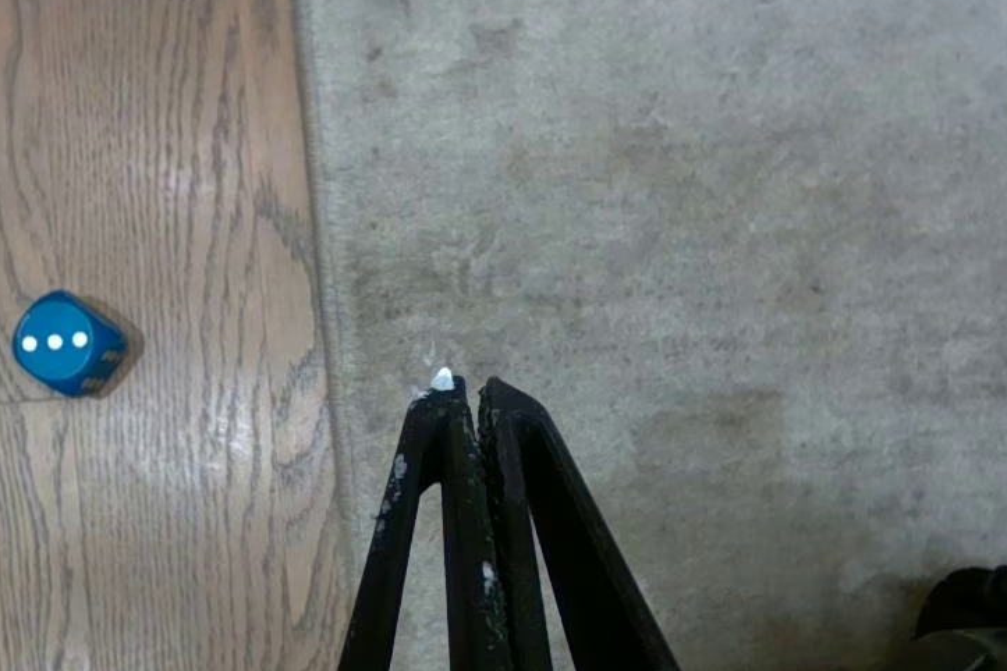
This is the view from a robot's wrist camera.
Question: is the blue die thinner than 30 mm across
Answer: No

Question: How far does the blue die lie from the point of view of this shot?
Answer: 517 mm

